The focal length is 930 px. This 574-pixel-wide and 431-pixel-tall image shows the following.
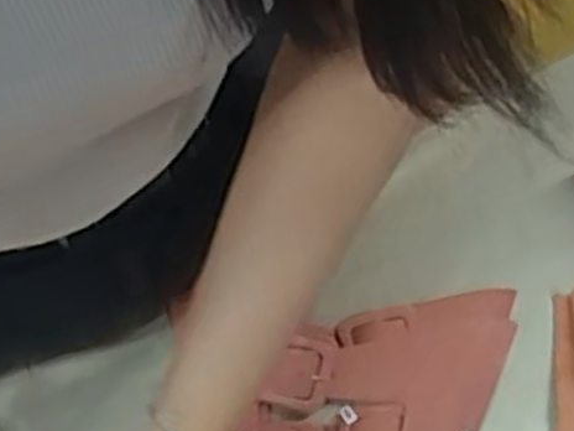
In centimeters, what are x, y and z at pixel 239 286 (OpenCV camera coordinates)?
(-2.0, 3.2, 42.0)

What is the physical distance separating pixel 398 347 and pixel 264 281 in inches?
7.91

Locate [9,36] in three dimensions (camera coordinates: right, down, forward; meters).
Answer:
(-0.072, -0.047, 0.263)

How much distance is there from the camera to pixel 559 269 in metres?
0.617

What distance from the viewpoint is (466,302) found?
600 mm

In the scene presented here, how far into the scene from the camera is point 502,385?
0.587 meters

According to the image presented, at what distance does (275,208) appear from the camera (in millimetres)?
412

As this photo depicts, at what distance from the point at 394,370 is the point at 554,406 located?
0.106 metres

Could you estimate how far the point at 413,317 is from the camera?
0.594m

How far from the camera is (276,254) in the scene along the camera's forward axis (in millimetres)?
412

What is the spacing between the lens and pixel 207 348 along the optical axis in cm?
42.2

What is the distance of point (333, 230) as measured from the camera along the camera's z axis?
404 mm

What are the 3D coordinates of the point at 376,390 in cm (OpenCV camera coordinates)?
(5.7, 11.1, 57.8)

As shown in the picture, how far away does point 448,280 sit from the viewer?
62.6cm
